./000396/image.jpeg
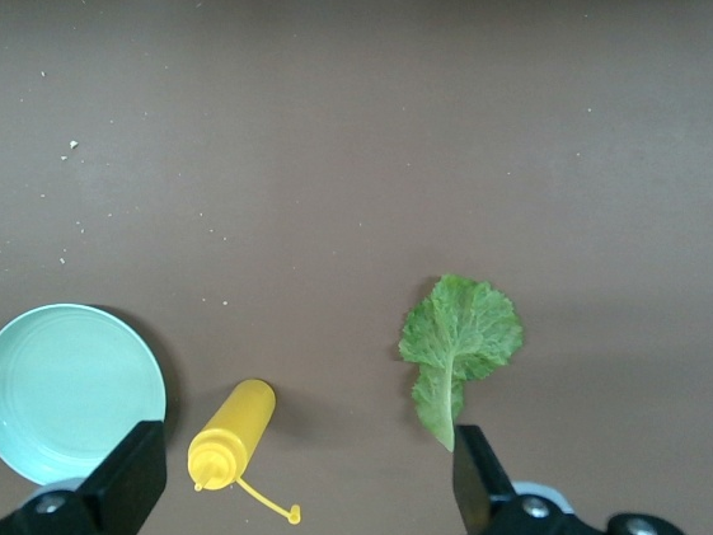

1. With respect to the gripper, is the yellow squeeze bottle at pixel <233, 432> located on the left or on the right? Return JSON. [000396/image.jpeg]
{"answer": "left"}
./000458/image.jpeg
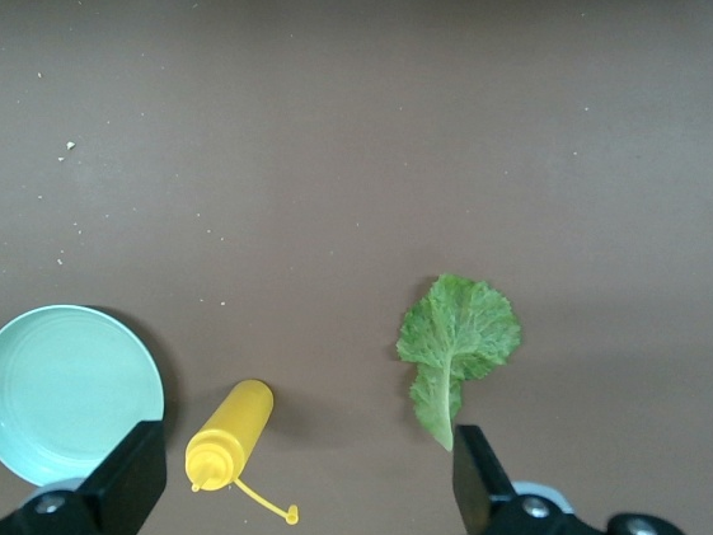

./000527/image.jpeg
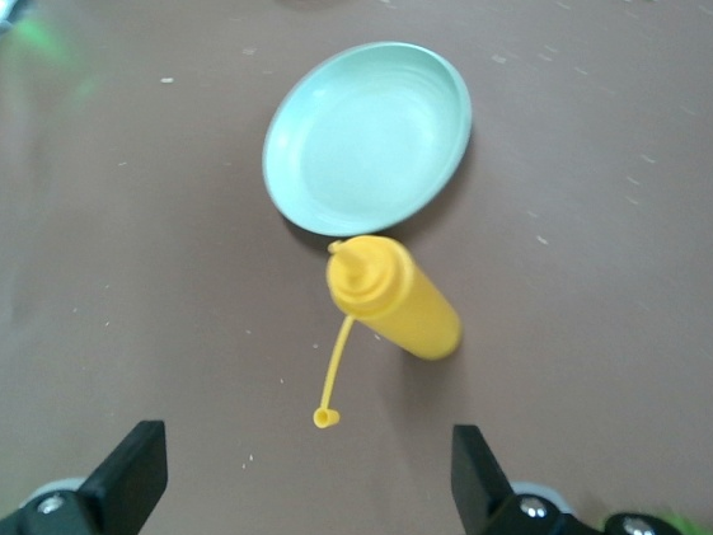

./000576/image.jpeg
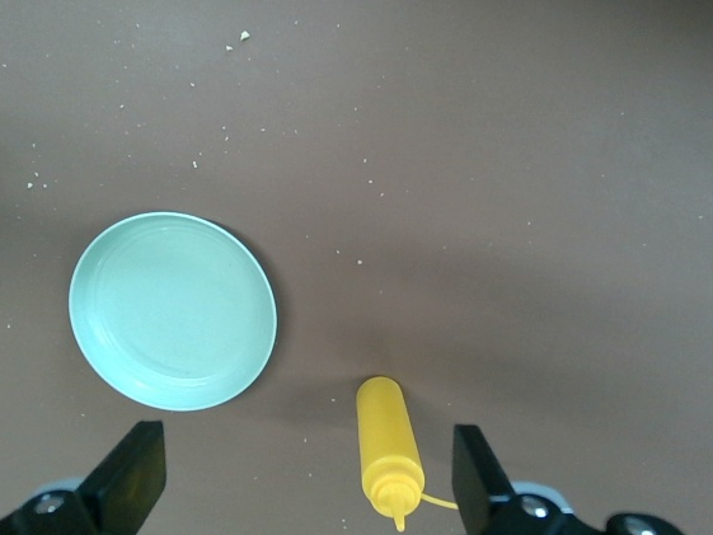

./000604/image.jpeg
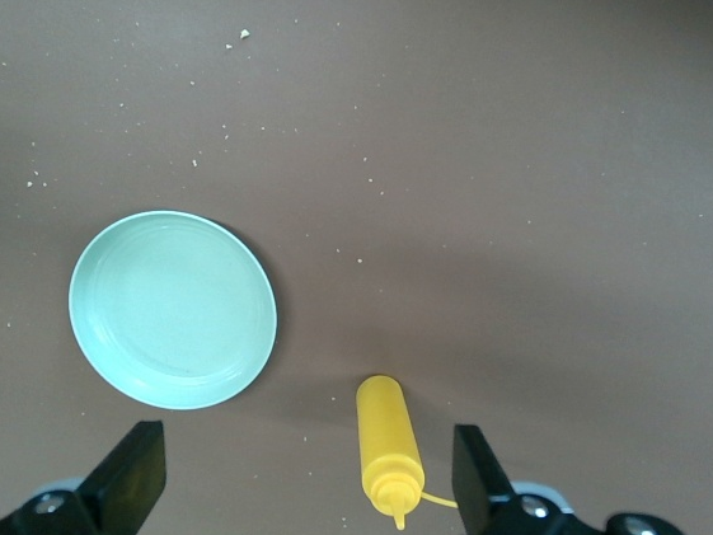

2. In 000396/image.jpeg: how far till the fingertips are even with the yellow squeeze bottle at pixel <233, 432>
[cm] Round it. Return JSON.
{"answer_cm": 22}
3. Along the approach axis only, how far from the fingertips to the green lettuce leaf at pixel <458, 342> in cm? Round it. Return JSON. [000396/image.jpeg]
{"answer_cm": 33}
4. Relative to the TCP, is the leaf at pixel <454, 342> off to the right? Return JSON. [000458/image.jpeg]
{"answer": true}
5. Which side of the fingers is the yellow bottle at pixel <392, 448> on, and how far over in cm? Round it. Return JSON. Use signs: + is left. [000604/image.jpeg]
{"left_cm": -5}
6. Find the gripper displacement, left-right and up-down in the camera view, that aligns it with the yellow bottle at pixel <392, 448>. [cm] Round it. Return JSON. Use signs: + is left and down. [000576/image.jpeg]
{"left_cm": -5, "down_cm": 11}
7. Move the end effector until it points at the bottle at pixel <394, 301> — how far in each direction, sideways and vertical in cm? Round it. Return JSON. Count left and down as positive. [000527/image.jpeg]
{"left_cm": -4, "down_cm": -2}
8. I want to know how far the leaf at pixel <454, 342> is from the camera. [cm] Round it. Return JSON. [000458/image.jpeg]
{"answer_cm": 50}
